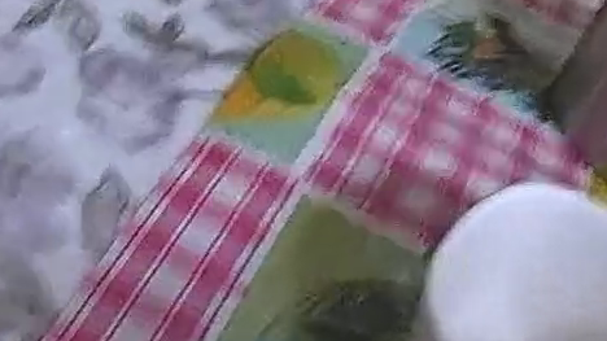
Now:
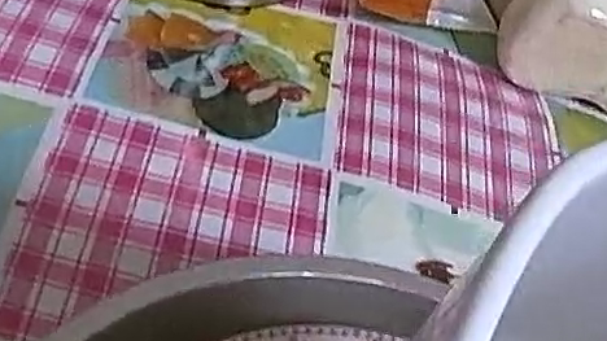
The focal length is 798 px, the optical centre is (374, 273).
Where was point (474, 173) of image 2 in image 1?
out of view
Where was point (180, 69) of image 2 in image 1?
out of view
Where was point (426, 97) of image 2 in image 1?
out of view
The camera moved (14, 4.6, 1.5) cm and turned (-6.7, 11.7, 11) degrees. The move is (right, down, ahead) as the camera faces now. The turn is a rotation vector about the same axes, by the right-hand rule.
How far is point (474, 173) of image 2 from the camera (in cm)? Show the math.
In image 1: out of view, so can't triangulate
Depth ≈ 39.7 cm
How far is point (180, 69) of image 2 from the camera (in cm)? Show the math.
In image 1: out of view, so can't triangulate
Depth ≈ 36.3 cm
